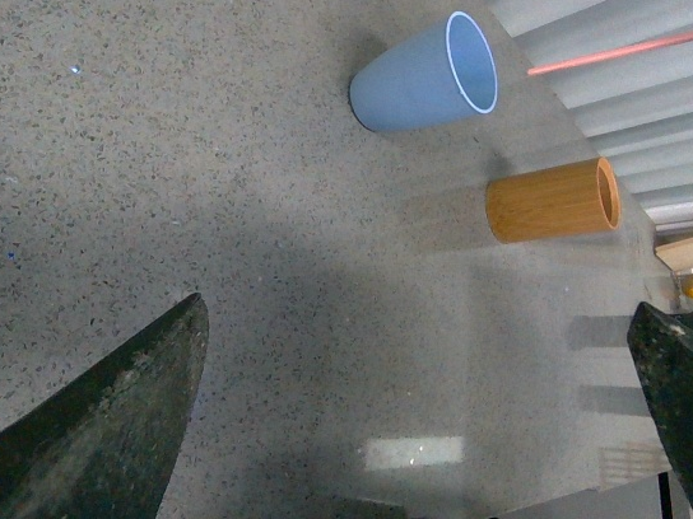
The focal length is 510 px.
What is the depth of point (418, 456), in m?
0.416
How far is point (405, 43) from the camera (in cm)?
38.4
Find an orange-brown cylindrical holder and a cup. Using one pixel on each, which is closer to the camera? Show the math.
Orange-brown cylindrical holder: at (568, 200), depth ≈ 53.0 cm
Cup: at (436, 79), depth ≈ 36.2 cm
Depths: 36.2 < 53.0
Closer to the camera: cup
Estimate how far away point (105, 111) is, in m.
0.260
